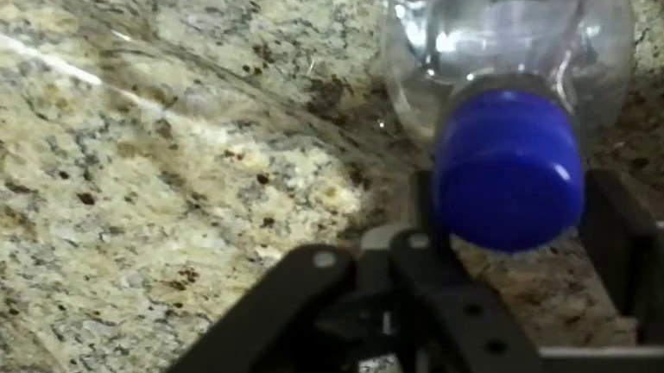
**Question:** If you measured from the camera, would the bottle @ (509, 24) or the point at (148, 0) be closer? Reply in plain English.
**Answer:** The bottle @ (509, 24) is closest.

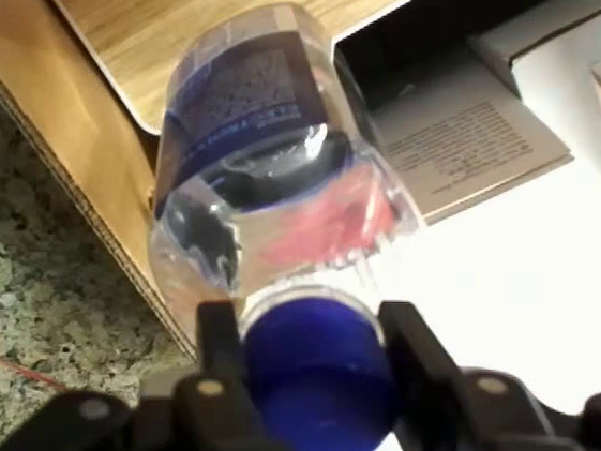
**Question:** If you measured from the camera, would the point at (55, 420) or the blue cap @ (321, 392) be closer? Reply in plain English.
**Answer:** The point at (55, 420) is closest.

